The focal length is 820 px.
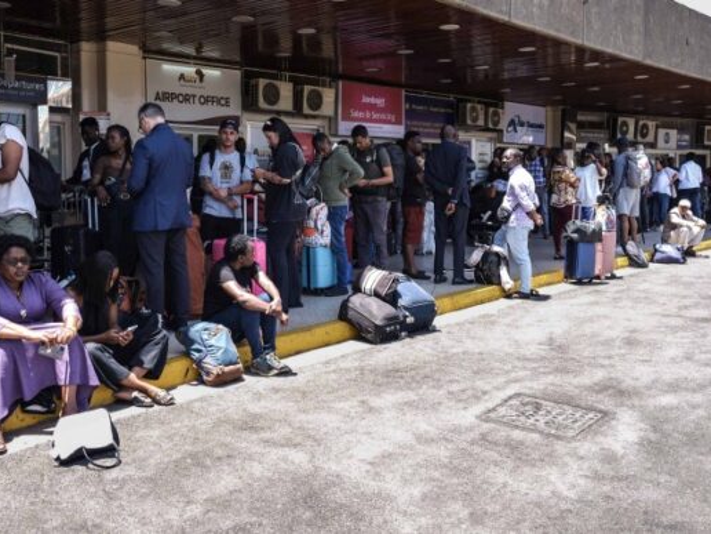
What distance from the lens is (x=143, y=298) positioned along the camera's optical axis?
5.79 metres

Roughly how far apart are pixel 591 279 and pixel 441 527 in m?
8.09

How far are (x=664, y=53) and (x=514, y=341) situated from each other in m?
8.22

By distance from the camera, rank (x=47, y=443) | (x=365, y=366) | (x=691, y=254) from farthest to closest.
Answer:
(x=691, y=254) → (x=365, y=366) → (x=47, y=443)

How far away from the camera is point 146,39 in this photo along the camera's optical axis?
10286 millimetres

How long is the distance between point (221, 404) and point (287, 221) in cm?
236

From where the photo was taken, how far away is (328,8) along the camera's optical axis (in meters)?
8.63

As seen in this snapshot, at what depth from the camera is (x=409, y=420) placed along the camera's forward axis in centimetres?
500

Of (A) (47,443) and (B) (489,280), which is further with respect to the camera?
(B) (489,280)

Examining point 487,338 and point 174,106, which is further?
point 174,106

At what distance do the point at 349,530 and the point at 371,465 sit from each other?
0.77m

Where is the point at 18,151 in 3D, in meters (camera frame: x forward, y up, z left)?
(5.47, 0.78, 2.28)

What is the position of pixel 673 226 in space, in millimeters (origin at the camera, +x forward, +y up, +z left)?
(14067, 670, -5314)

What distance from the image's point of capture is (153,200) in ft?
19.8

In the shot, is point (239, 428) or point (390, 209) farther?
point (390, 209)

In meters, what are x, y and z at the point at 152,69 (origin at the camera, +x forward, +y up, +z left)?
(11.17, 2.71, 2.79)

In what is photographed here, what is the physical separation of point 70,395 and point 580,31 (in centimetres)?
864

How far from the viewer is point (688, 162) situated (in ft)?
57.2

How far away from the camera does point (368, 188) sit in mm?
8948

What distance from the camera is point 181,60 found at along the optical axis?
11492 millimetres

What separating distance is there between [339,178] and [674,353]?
3589 millimetres

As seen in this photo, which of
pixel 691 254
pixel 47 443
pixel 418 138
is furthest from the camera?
pixel 691 254

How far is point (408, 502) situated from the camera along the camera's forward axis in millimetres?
3761
